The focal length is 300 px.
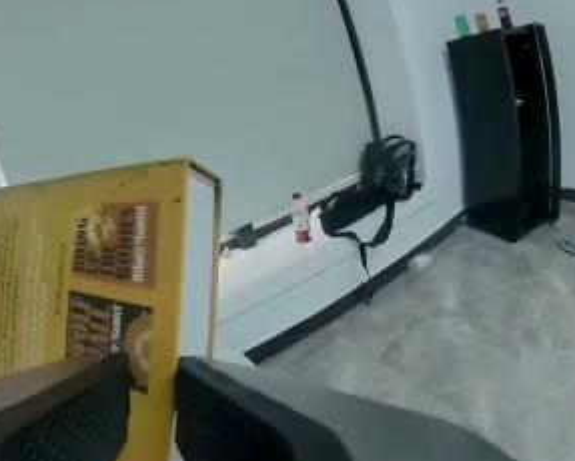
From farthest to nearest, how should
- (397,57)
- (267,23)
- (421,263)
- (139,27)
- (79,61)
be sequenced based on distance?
(421,263) > (397,57) > (267,23) > (139,27) > (79,61)

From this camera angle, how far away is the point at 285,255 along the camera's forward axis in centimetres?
122.6

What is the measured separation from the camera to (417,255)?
1659 mm

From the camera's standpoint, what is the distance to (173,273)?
101 millimetres

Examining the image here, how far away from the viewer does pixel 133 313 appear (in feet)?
0.327

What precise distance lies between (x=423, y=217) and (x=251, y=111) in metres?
1.026

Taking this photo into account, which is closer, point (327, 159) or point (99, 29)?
point (99, 29)

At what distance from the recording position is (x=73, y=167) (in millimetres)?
823

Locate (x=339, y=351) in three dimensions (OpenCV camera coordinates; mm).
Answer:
(221, 466, 1233)

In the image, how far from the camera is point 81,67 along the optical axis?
2.512 feet

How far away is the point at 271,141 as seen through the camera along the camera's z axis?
1.292 meters

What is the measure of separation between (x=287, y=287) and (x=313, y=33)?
113.1 cm

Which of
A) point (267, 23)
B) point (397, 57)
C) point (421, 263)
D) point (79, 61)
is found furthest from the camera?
point (421, 263)

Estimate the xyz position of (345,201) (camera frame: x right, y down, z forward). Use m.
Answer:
(0.259, -0.126, 1.434)

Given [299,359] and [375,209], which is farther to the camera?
[375,209]

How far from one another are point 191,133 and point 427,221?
1.280 metres

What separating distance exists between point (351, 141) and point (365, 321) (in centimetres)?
84.4

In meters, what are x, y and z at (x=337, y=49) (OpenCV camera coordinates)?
(0.298, -0.860, 1.431)

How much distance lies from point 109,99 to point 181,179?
102.0 centimetres

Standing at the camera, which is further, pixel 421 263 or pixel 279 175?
pixel 421 263

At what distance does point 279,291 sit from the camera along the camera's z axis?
1.174 meters

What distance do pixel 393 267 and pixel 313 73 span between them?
974mm

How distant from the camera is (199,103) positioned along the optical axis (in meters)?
1.060
